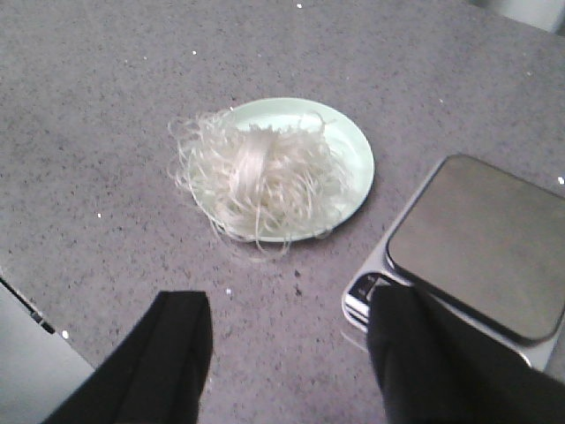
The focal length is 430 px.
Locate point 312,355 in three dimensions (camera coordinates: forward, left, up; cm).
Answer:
(34.5, -2.6, -12.1)

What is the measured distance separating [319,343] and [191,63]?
380 millimetres

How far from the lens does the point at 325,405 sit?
32.5 centimetres

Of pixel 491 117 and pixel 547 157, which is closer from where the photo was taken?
pixel 547 157

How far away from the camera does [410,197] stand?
426 millimetres

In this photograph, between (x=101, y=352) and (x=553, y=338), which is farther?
(x=101, y=352)

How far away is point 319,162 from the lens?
1.282 ft

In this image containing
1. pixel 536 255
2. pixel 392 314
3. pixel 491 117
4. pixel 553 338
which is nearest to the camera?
pixel 392 314

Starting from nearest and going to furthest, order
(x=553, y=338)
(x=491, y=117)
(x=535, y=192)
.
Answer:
(x=553, y=338)
(x=535, y=192)
(x=491, y=117)

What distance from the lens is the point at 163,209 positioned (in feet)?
1.402

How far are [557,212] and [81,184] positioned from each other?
444 mm

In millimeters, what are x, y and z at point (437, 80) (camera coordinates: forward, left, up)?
(521, -188, 144)

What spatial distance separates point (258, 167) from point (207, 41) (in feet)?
0.959

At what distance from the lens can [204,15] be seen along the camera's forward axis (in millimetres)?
610

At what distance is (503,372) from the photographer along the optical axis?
0.237 feet

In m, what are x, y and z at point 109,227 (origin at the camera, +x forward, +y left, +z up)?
(0.417, 0.162, -0.025)

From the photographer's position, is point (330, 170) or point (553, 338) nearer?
point (553, 338)

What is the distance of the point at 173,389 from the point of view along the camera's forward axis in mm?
73

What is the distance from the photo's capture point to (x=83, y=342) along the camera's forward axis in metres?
0.356

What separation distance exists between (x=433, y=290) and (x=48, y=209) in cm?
36.3

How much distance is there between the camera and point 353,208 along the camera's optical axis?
0.395 m

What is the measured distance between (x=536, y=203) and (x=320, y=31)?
349 millimetres

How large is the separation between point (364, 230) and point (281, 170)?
0.105 m
